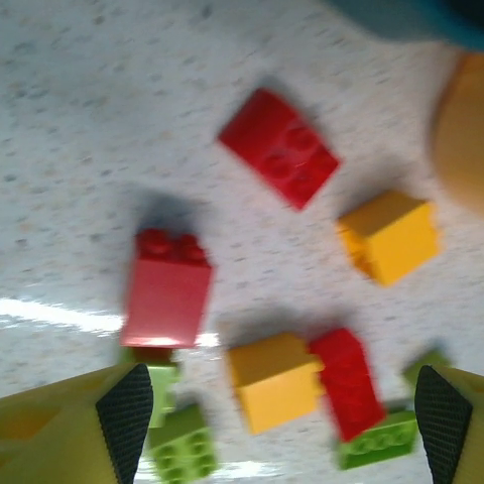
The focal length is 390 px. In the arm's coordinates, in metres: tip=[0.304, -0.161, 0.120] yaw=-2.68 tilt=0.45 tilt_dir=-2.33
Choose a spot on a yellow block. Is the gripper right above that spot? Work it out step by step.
Yellow block: at (274, 378)
Going straight down, the gripper lands at: (207, 271)
Gap right in the picture ≈ 0.029 m
Gap up in the picture ≈ -0.060 m
Picture right, in the arm's axes = (cos(yaw), sin(yaw)) = (cos(-2.68), sin(-2.68)) = (-0.895, -0.445)
Picture up, in the arm's axes = (-sin(yaw), cos(yaw)) = (0.445, -0.895)
Move = gap right · picture right + gap up · picture up = 0.029 · (-0.895, -0.445) + (-0.060) · (0.445, -0.895) = (-0.053, 0.041) m
New position = tip + move = (0.304, -0.161) + (-0.053, 0.041) = (0.251, -0.120) m
Distance to move = √((-0.053)² + 0.041²) = 0.067 m
Lined up (within 0.02 m)? 0.067 ≥ 0.02, so no
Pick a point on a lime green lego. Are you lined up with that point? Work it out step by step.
Lime green lego: at (180, 446)
Going straight down, the gripper lands at: (207, 271)
Gap right in the picture ≈ -0.017 m
Gap up in the picture ≈ -0.097 m
Picture right, in the arm's axes = (cos(yaw), sin(yaw)) = (cos(-2.68), sin(-2.68)) = (-0.895, -0.445)
Picture up, in the arm's axes = (-sin(yaw), cos(yaw)) = (0.445, -0.895)
Move = gap right · picture right + gap up · picture up = -0.017 · (-0.895, -0.445) + (-0.097) · (0.445, -0.895) = (-0.028, 0.094) m
New position = tip + move = (0.304, -0.161) + (-0.028, 0.094) = (0.276, -0.067) m
Distance to move = √((-0.028)² + 0.094²) = 0.098 m
Lined up (within 0.02 m)? 0.098 ≥ 0.02, so no
